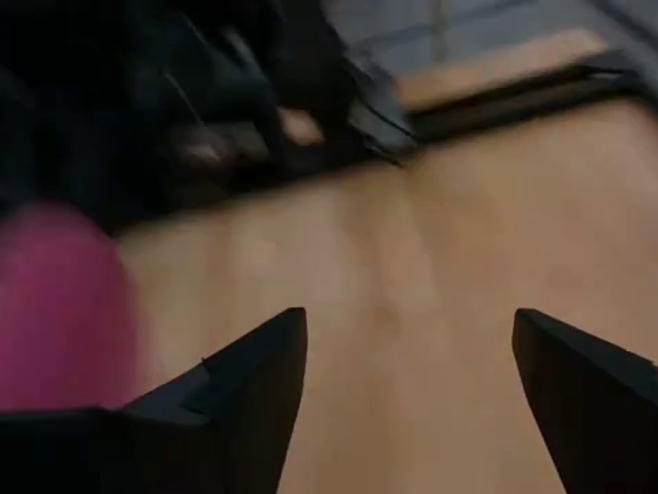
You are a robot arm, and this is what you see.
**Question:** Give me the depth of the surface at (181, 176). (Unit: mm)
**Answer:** 232 mm

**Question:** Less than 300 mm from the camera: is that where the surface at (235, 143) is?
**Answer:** yes

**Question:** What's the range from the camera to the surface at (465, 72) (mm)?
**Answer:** 635 mm

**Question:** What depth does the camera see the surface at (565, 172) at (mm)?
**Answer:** 469 mm

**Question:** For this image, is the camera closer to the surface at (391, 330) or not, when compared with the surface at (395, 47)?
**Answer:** yes

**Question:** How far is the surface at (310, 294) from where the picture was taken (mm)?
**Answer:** 467 mm

